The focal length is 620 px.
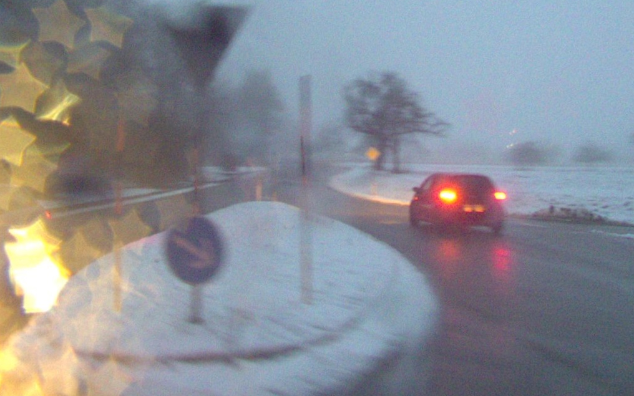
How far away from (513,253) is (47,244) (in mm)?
8659

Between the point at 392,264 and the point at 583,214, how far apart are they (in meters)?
13.4

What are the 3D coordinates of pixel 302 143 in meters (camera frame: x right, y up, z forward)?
(-0.15, 0.54, 6.16)

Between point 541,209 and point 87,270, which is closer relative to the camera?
point 87,270

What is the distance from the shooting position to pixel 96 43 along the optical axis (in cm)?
4398

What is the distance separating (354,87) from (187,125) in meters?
21.0

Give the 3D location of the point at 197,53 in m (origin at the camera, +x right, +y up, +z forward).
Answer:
(-11.14, 13.14, 57.03)

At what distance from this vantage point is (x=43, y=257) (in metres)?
11.0

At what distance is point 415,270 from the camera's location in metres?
9.77

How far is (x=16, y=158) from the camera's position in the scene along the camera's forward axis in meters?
31.2

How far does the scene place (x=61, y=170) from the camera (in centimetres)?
3790

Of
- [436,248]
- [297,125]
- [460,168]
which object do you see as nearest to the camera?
[297,125]

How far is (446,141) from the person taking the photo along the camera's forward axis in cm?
5796

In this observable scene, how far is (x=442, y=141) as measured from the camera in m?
58.1

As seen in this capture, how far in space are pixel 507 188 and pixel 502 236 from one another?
41.8 inches

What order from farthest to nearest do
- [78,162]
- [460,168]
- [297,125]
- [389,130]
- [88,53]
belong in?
[389,130], [88,53], [78,162], [460,168], [297,125]

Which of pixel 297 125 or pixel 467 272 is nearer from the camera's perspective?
pixel 297 125

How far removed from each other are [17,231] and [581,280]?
863 cm

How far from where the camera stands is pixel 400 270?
946cm

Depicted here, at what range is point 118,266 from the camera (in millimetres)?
9499

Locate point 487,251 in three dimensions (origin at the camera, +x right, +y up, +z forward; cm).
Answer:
(366, -111, 1361)

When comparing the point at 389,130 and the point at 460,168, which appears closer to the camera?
the point at 460,168

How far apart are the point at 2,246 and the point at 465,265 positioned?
7333 millimetres
